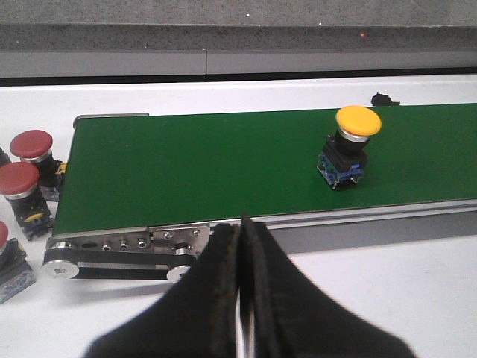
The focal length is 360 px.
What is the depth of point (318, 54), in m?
0.59
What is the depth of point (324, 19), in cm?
56.4
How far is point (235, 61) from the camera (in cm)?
57.8
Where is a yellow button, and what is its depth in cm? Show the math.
Location: (356, 119)
Edges: (336, 115), (381, 126)
Size in pixels = sqrt((381 - 336)^2 + (126 - 115)^2) = 46 px
True size ≈ 3.8 cm
Distance from the camera = focal length * true size / size in pixels = 360 * 3.8 / 46 = 29.7 cm
